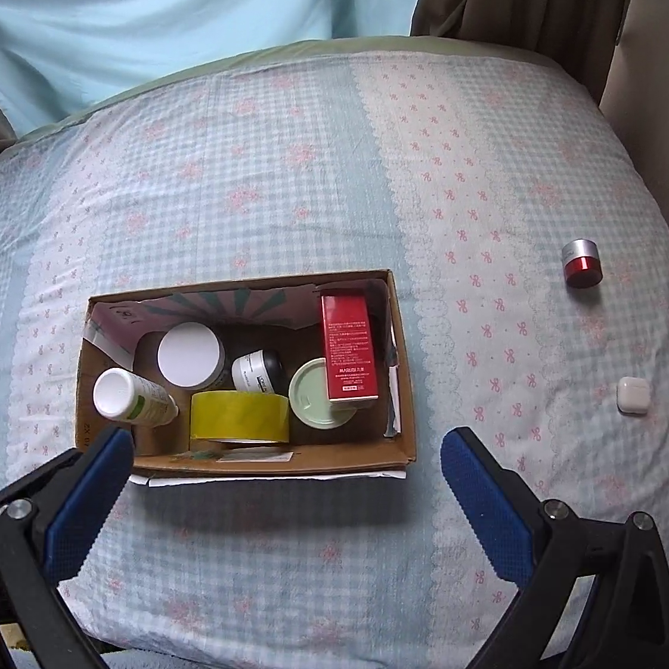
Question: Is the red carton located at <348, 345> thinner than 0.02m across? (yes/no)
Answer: No

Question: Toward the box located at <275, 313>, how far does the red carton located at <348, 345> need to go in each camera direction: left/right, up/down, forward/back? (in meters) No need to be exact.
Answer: Left by 0.06m / up by 0.03m / forward by 0.06m

